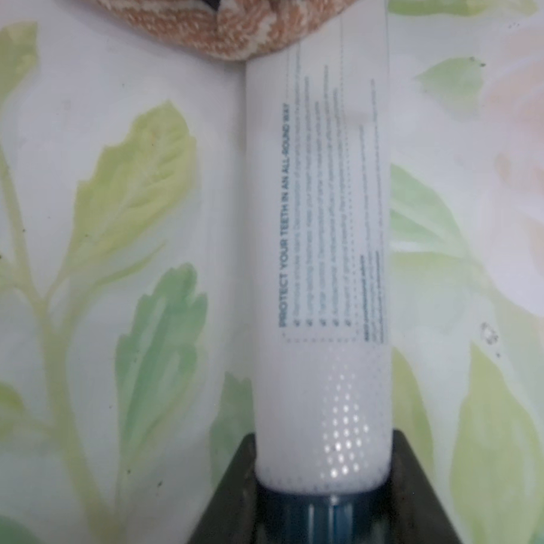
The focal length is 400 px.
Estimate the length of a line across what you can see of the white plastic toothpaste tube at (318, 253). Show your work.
Real span ~ 10.4 cm
Edge pixels: (316, 32), (321, 495)
Span in pixels = sqrt((321 - 316)**2 + (495 - 32)**2) = 463 px
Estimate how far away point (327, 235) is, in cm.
9.2
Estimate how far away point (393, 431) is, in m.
0.094
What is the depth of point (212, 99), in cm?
12.4
